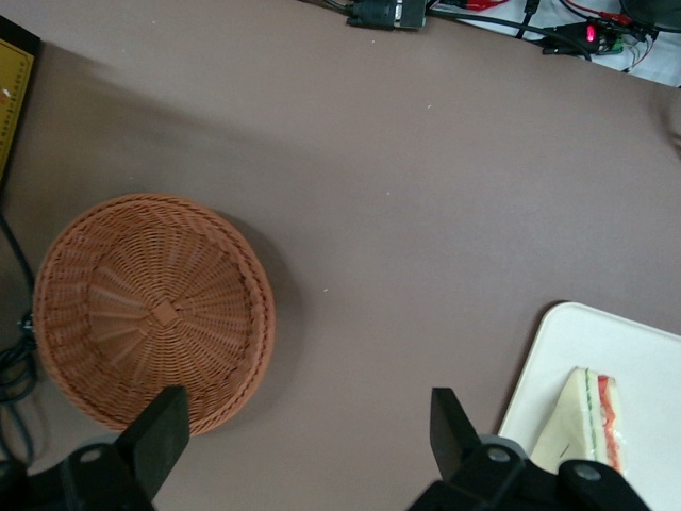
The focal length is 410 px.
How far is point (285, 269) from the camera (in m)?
0.52
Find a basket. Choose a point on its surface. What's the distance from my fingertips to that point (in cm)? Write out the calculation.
Where the fingertips would meet: pixel (312, 393), depth ~ 16.3 cm
Basket: pixel (153, 309), depth ~ 51.7 cm
Forward = object depth - fingertip depth = 51.7 - 16.3 = 35.4 cm
Right of the fingertips ~ -22.6 cm
Down from the fingertips ~ 0.8 cm
Straight-line distance = sqrt(forward**2 + right**2 + down**2) = sqrt(35.4**2 + (-22.6)**2 + 0.8**2) = 42.0 cm
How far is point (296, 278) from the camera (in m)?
0.52
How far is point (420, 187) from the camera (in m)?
0.50
